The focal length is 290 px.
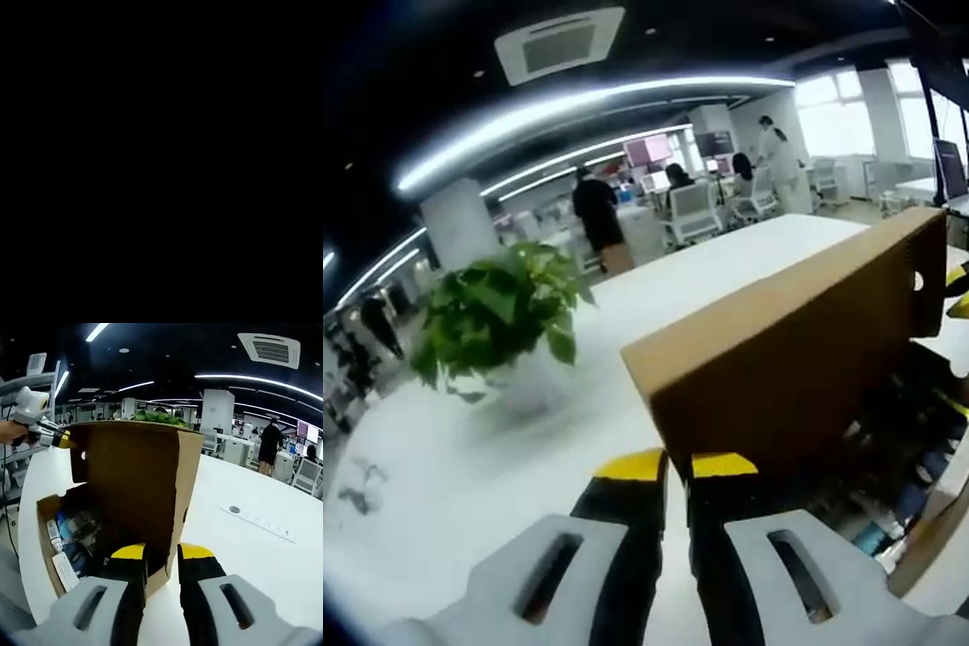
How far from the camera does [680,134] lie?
5284mm

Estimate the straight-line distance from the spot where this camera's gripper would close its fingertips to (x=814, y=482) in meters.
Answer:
0.186

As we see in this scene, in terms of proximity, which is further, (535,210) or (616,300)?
(535,210)

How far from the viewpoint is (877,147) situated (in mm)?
2745

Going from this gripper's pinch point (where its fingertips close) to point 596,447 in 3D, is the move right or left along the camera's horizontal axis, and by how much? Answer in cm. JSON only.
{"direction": "left", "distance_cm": 8.5}

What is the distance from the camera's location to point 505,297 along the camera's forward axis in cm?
34.4

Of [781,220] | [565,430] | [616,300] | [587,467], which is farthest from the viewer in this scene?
[781,220]

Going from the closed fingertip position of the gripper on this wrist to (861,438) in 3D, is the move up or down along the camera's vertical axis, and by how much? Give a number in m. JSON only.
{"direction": "down", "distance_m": 0.065}

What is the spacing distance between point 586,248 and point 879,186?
452.6 cm

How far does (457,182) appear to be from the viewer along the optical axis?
4.002 m

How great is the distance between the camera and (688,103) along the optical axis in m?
4.739

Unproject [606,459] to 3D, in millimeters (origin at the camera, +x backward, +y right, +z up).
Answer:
(-358, -58, -187)

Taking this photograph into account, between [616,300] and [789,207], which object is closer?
[616,300]

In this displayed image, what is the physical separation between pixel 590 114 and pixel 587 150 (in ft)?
3.543

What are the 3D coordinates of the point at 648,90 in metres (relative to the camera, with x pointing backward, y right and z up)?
(-3.739, -0.073, 4.025)

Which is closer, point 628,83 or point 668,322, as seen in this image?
point 668,322

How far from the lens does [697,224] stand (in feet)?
8.856

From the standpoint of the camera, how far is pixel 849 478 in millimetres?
181

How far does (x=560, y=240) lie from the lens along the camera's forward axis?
306.1 cm

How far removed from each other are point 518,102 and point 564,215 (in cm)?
253.9

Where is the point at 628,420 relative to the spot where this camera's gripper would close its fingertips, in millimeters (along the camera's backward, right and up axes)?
(-288, -40, -97)

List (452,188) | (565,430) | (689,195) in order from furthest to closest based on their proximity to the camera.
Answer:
1. (452,188)
2. (689,195)
3. (565,430)

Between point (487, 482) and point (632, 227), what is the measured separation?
2.881 m

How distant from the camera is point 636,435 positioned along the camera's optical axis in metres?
0.382

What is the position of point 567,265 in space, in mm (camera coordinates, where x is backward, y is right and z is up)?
(-526, -153, 109)

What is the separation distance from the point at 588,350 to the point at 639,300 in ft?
0.722

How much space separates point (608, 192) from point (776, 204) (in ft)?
6.947
